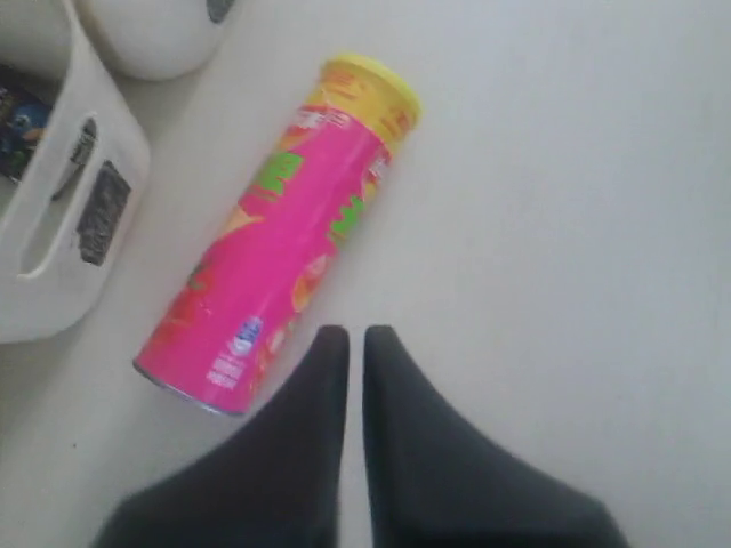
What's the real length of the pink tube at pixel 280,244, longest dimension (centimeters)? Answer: ~19cm
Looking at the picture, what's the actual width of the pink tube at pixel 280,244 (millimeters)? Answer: ~57mm
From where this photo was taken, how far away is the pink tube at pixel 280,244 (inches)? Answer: ~11in
